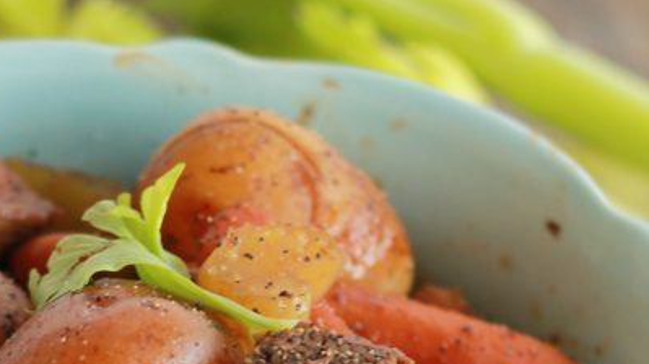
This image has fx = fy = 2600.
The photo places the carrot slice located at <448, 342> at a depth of 55.0 cm.
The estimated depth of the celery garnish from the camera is 51.2 cm.
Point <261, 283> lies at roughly 52.2 cm from the camera.
